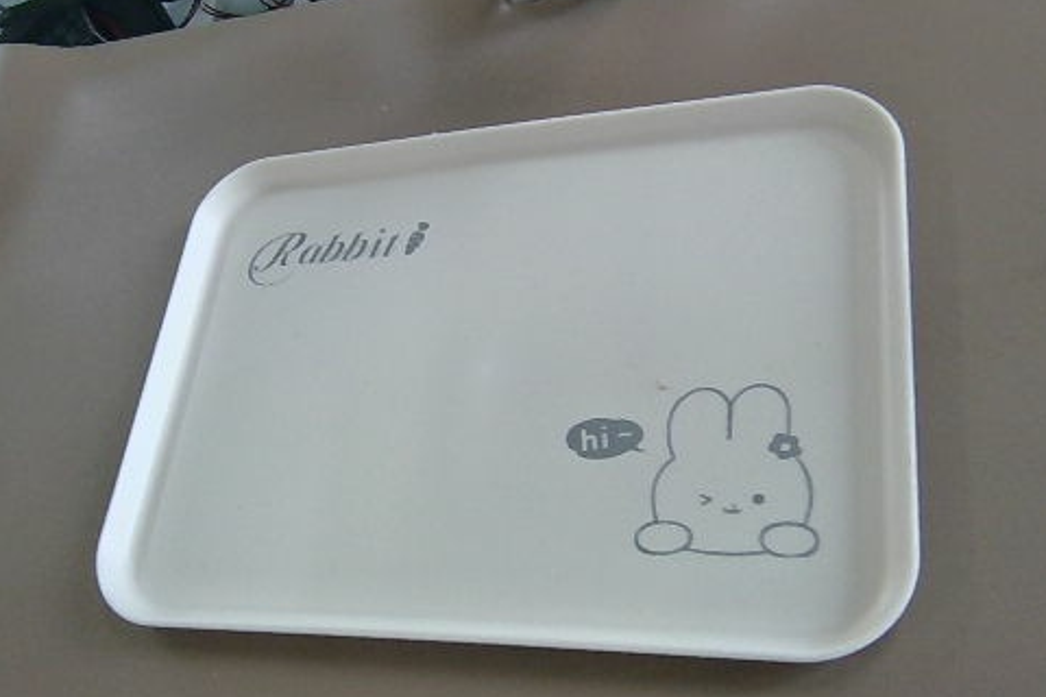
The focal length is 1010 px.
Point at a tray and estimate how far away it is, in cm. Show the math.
Pixel: (548, 384)
Opposite edges: (149, 374), (909, 374)
Apparent size = 909 − 149 = 760 px
Real size ≈ 30.8 cm
Depth = focal length × real size / apparent size = 1010 × 30.8 / 760 = 40.9 cm
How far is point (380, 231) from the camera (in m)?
0.45
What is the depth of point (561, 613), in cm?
34.8
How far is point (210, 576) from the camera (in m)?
0.40
